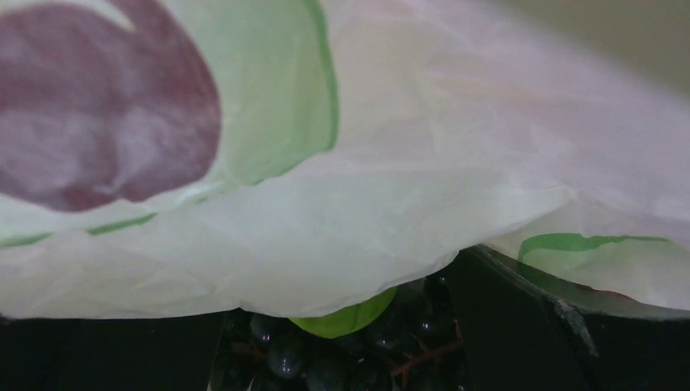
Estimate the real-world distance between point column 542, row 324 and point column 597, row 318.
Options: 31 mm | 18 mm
18 mm
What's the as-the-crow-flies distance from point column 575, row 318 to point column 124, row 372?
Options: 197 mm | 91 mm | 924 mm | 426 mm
91 mm
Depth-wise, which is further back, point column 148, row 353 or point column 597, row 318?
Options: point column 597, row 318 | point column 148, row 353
point column 148, row 353
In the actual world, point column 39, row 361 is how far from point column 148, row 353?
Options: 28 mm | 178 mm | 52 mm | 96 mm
28 mm
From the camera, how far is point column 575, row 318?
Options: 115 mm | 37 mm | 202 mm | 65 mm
65 mm
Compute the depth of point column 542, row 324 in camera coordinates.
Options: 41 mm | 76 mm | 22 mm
76 mm
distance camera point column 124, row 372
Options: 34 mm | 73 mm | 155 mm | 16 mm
73 mm
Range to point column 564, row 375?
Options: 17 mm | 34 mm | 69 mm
69 mm
